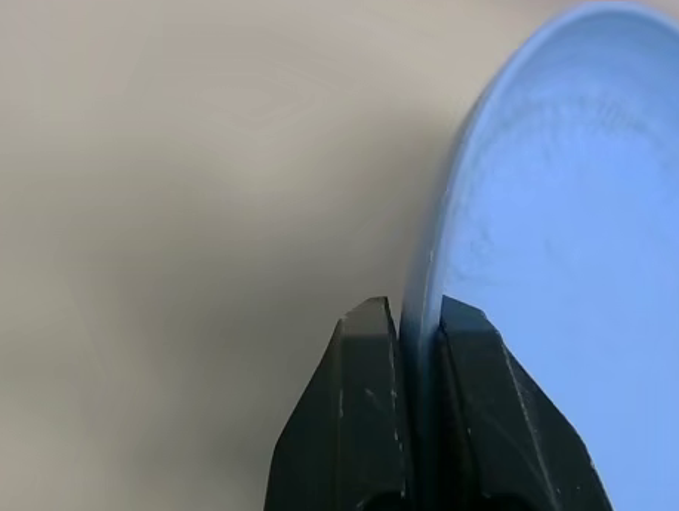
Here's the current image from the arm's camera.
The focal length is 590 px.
Q1. Give me the depth of the spot at pixel x=605, y=296. (in millimetres) No need to be exact. Don't use digits.
A1. one hundred fifty-two millimetres

Q2. From the camera's point of view, which is nearer: the spot at pixel x=389, y=412 or the spot at pixel x=499, y=199?
A2. the spot at pixel x=389, y=412

Q3. Checking: how far is the spot at pixel x=571, y=314 from my camera right now (millimetres)? No need to be exact. Don't use digits.
A3. one hundred forty-two millimetres

Q4. Depth check: is the spot at pixel x=636, y=221 in front of the spot at pixel x=400, y=381 from the camera's point of view? Write 1 for yes and 0 for no.
A4. 0

Q5. Compute the depth of the spot at pixel x=576, y=461 in camera coordinates. (in millimetres) No need to be exact. Don't use digits.
A5. sixty-four millimetres

